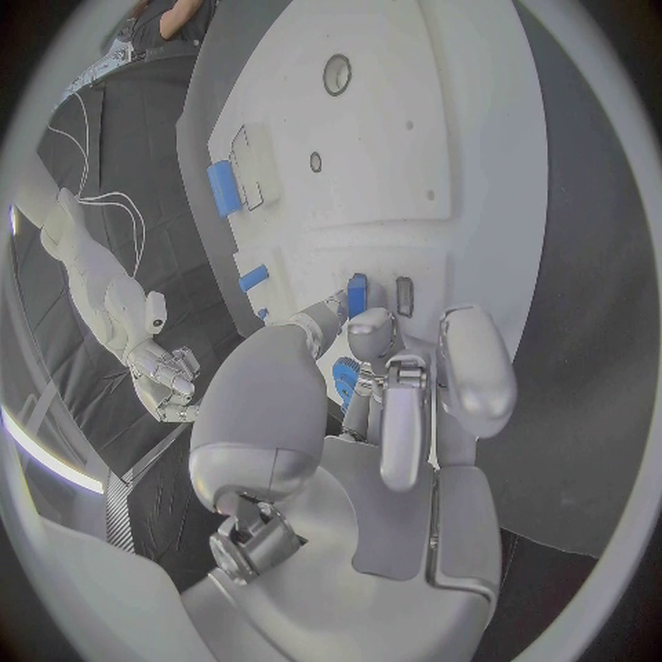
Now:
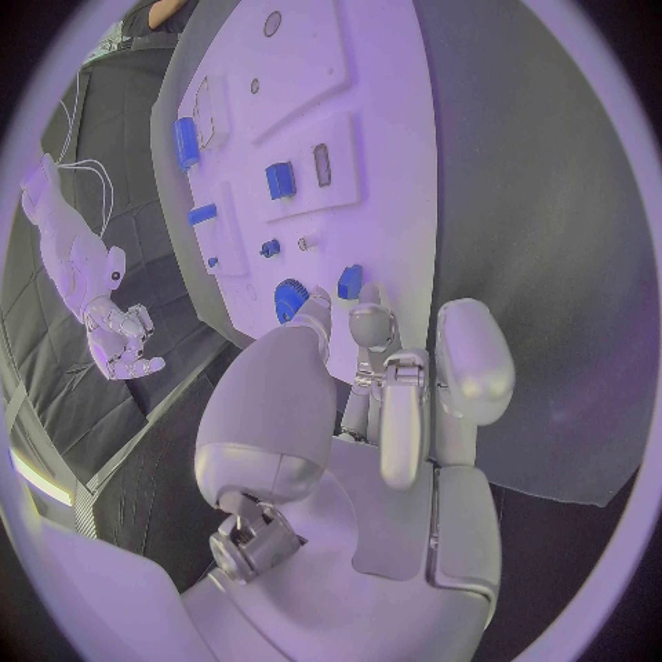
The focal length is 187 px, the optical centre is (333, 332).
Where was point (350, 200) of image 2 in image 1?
[429, 338]
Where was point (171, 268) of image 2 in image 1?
[207, 276]
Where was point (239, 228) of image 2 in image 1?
[293, 293]
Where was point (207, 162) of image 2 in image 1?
[251, 214]
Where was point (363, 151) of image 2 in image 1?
[449, 295]
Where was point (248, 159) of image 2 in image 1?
[306, 237]
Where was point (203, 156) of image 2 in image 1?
[245, 206]
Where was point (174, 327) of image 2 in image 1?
[211, 331]
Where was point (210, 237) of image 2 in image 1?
[258, 289]
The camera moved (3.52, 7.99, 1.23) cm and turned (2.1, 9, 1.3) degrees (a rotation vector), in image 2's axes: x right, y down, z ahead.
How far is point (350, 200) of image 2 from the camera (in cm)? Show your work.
Same point in image 1: (429, 338)
Lens distortion: too large to triangulate
Estimated depth ≈ 11.8 cm
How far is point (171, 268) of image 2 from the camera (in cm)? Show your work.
Same point in image 1: (207, 276)
Lens distortion: too large to triangulate
Estimated depth ≈ 82.7 cm
